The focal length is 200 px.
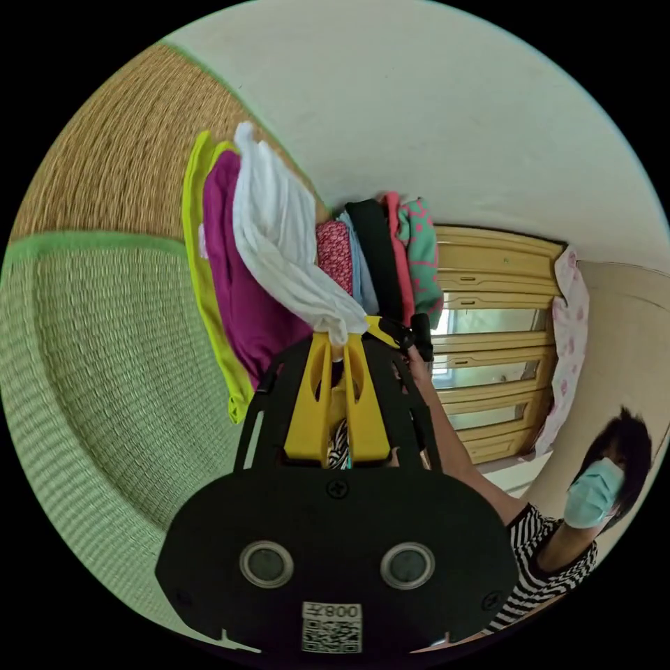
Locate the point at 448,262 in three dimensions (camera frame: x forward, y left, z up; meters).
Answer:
(0.883, -0.573, 0.417)

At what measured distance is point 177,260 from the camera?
6.95 inches

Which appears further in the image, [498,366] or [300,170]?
[498,366]

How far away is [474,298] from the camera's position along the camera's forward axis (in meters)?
0.923

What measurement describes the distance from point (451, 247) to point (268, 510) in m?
1.153

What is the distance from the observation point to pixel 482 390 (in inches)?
44.41

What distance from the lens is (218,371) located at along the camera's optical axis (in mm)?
251

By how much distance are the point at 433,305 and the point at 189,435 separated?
0.753 metres

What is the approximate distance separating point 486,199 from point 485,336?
76.4cm

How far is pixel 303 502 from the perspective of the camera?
43 mm

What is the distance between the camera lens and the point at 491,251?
826 millimetres

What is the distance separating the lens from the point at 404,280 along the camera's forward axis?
685 mm

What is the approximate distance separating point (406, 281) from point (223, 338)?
63.9cm

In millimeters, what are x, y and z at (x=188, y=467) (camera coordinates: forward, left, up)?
(172, 187, -156)

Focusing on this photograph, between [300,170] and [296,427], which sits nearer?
[296,427]

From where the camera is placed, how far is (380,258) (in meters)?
0.673

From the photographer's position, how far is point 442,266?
0.904 metres

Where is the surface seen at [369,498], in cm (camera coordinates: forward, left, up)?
(4.4, -0.9, -4.3)

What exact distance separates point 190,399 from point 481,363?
54.33 inches

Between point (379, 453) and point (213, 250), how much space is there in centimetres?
27.4

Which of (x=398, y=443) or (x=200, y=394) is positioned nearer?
(x=398, y=443)

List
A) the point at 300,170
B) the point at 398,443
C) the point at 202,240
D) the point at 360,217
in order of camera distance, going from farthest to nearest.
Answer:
the point at 360,217
the point at 300,170
the point at 202,240
the point at 398,443

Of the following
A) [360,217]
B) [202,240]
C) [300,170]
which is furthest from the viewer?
[360,217]
